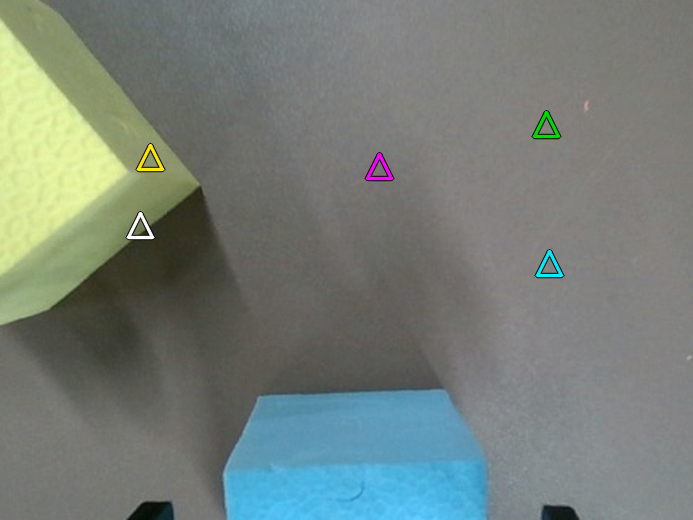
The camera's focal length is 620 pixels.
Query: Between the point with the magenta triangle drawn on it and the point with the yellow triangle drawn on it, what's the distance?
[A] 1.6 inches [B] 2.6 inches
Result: B
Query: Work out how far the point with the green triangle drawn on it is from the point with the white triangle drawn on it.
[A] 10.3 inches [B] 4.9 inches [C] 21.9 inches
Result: B
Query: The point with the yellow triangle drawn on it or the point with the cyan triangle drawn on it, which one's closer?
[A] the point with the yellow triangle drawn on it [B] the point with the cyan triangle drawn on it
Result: A
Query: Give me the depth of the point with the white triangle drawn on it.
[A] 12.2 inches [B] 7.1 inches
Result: B
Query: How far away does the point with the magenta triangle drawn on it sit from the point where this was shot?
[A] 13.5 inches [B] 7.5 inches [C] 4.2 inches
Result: B
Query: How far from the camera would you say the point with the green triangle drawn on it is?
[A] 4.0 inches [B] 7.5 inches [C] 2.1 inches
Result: B
